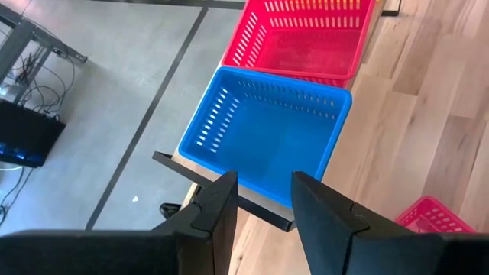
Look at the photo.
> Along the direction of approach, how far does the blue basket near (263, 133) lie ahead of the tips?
approximately 7.9 inches
